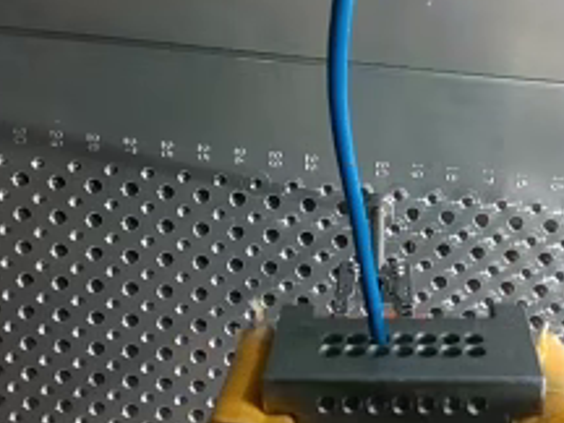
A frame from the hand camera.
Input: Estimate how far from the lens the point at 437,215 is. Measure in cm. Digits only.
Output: 44.2
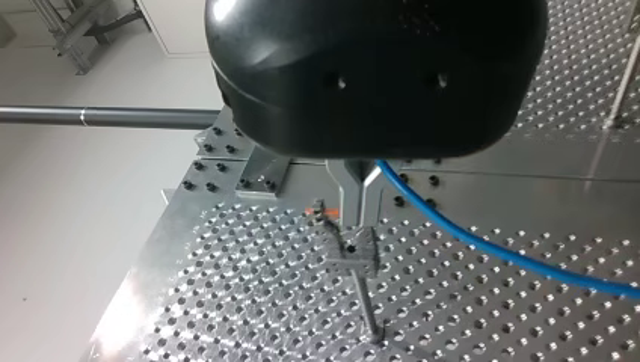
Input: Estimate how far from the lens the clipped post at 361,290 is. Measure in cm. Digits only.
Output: 31.5
